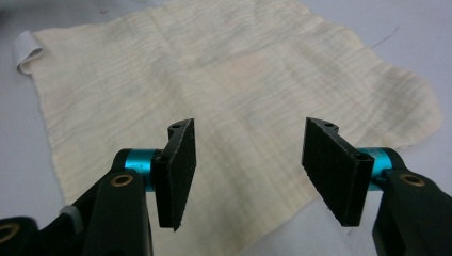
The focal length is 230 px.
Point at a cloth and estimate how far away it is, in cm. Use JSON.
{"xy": [243, 65], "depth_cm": 21.6}
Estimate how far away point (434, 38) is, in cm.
21.3
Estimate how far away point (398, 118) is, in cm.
17.1
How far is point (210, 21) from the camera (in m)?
0.257
